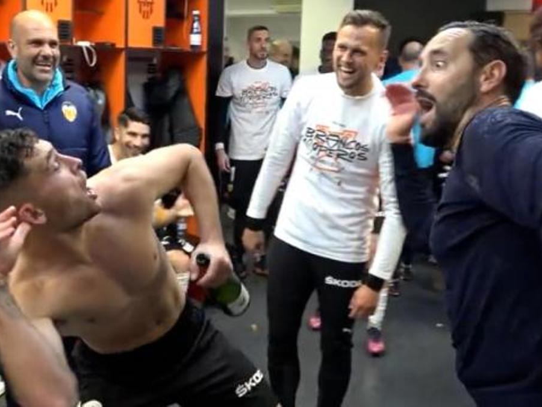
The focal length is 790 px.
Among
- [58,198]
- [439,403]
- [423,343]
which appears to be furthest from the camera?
[423,343]

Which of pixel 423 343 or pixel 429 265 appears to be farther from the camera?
pixel 429 265

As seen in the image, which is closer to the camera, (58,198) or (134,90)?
(58,198)

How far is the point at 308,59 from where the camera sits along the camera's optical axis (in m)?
7.06

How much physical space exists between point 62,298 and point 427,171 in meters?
0.99

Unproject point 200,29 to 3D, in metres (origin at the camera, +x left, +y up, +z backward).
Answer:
(0.47, 1.17, -5.36)

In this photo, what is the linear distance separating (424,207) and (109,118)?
10.2ft

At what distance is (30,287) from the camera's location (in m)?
1.94

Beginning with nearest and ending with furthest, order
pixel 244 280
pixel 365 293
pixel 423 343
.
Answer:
pixel 365 293 → pixel 423 343 → pixel 244 280

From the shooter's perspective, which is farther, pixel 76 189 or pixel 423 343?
pixel 423 343

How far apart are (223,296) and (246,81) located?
3086 mm

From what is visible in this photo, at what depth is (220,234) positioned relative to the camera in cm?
230

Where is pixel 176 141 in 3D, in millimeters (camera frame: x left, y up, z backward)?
(617, 406, -5209)

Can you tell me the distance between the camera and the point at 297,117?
2892 millimetres

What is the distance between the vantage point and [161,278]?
2214 mm

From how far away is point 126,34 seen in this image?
4.77 metres

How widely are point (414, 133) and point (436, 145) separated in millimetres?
288

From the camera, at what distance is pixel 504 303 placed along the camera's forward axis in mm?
1416

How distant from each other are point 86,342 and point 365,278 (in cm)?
102

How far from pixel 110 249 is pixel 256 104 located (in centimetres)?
340

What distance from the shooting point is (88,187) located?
2.02m

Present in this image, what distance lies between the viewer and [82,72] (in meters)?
4.80

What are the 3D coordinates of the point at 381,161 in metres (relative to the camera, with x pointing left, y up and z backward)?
(-0.38, 0.15, -2.74)
